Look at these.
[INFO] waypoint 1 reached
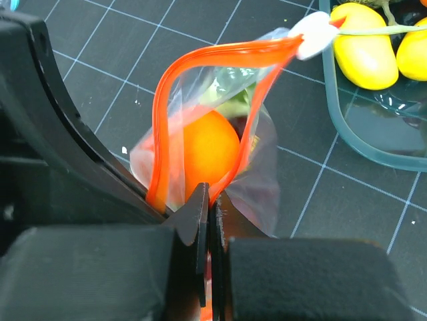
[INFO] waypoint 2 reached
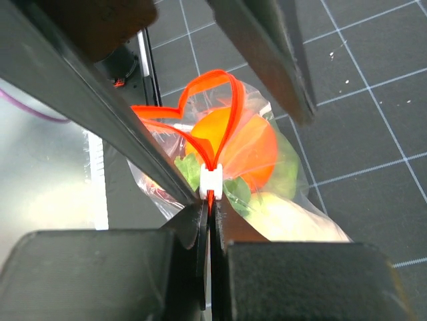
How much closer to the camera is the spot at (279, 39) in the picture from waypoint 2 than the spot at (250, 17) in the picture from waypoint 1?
314 mm.
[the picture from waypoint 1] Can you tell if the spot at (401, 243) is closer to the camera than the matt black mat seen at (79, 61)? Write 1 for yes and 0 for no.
1
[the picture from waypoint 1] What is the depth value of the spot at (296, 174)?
Approx. 337 mm.
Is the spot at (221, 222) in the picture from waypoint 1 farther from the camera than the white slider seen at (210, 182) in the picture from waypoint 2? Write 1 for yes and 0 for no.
0
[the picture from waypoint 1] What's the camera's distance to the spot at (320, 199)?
Approx. 326 mm.
